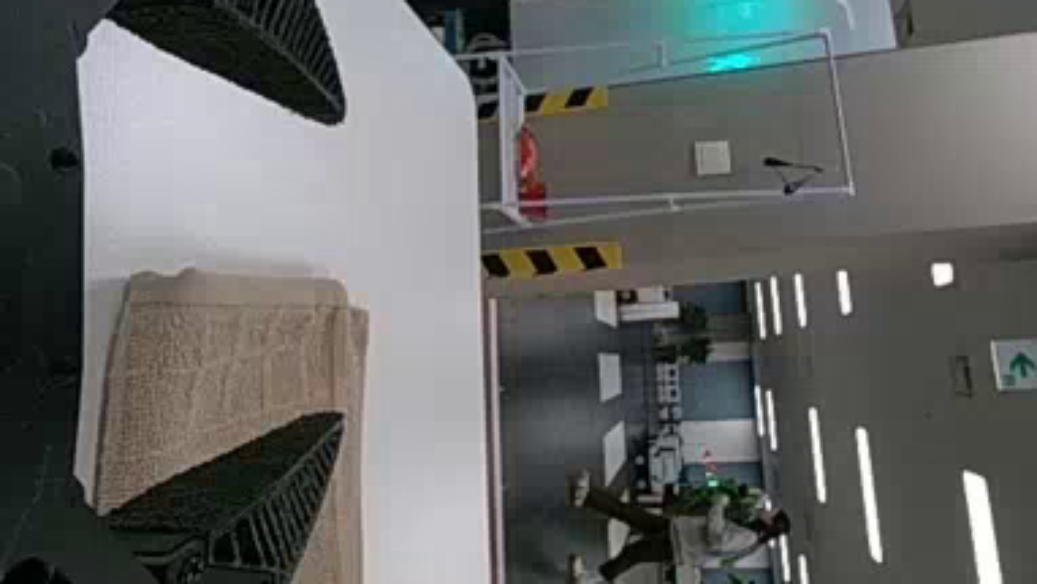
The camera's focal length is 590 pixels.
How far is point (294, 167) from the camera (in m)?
0.344
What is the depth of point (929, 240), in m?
2.121
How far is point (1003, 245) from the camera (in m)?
2.233
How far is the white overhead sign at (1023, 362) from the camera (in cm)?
266.1
